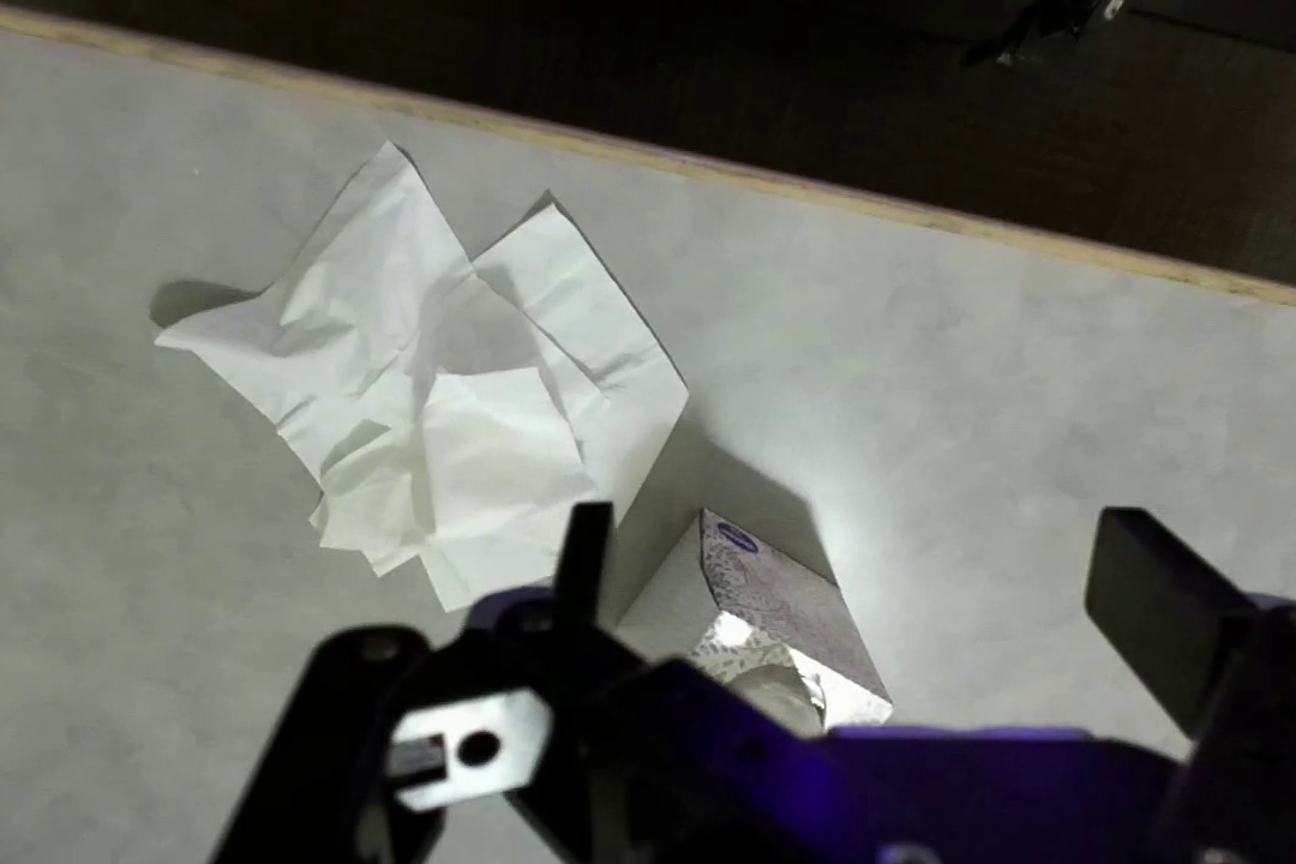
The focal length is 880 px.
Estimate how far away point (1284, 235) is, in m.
1.314
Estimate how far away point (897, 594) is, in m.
0.591
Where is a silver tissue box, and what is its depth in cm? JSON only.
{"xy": [735, 610], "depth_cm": 44.6}
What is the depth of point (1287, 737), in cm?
8.7
